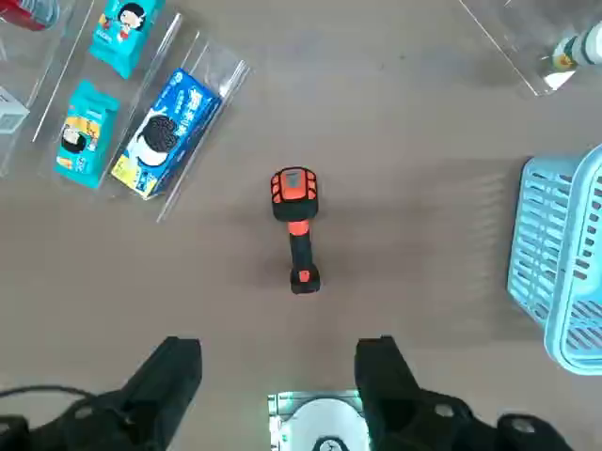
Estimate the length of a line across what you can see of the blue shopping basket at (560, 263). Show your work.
Physical span ≈ 28.6 cm
Edges: (554, 158), (554, 360)
Span in the image = 360 - 158 = 202 px
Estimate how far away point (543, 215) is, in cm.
53.5
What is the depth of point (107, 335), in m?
0.676
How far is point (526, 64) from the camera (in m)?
0.560
